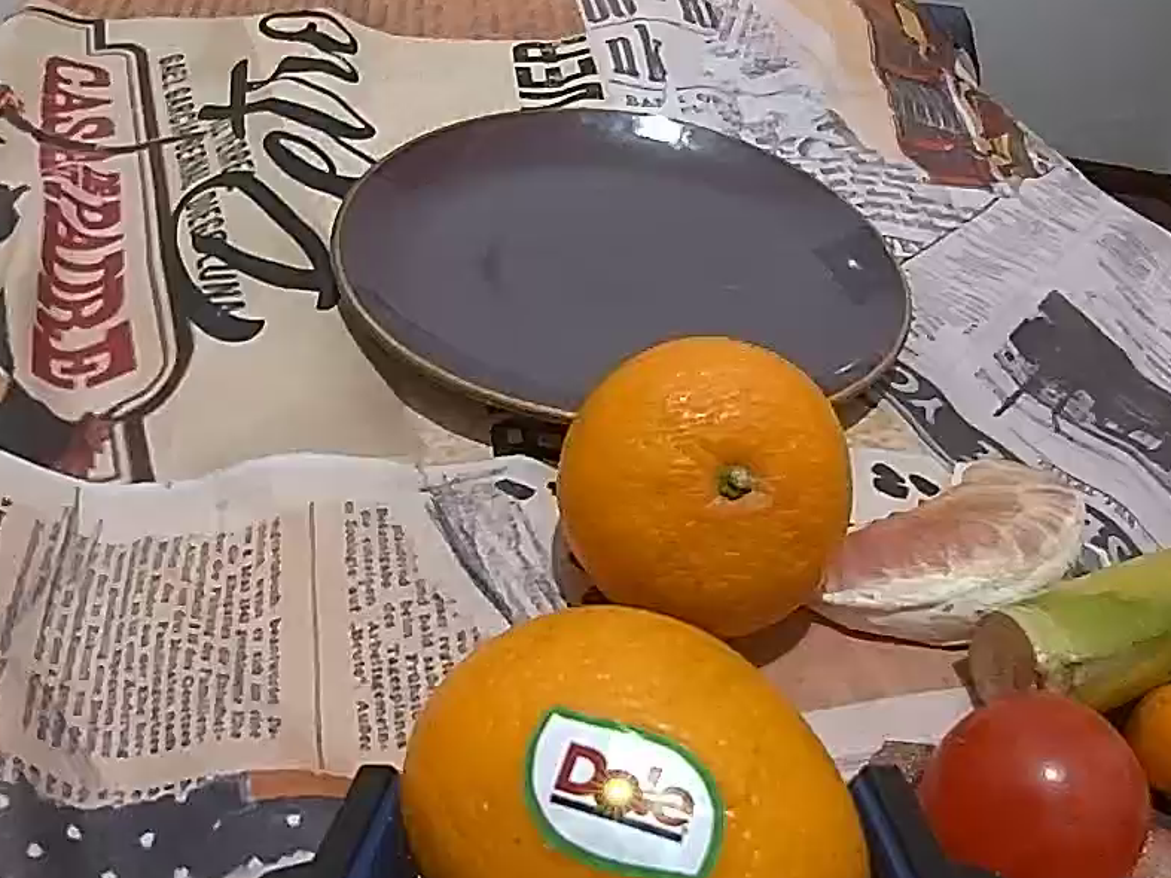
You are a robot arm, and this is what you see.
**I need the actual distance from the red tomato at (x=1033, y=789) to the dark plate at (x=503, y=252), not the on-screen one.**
24.0 cm

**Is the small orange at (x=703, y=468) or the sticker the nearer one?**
the sticker

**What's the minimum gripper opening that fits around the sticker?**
1.9 cm

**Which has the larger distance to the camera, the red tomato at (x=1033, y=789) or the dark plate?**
the dark plate

